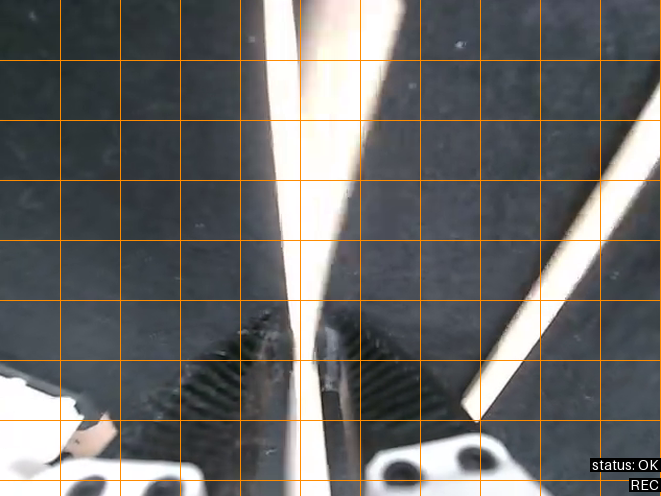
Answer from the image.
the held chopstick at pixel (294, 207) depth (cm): 10.7
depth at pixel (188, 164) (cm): 10.7
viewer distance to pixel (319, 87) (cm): 9.0
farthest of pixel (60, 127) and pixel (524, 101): pixel (60, 127)
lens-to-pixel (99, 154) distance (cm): 11.0
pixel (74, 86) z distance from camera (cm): 10.1
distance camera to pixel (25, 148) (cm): 11.3
